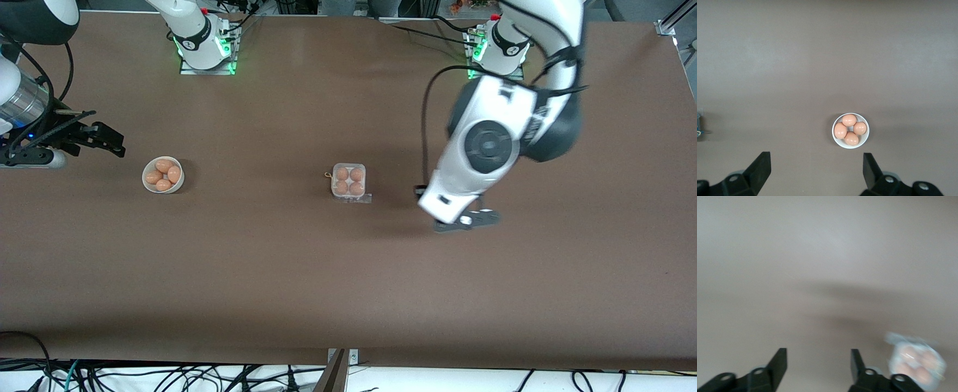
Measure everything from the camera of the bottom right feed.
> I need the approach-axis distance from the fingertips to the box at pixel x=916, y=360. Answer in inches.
The box at pixel x=916, y=360: 8.9 in.
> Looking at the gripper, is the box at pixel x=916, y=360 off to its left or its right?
I'm going with right.
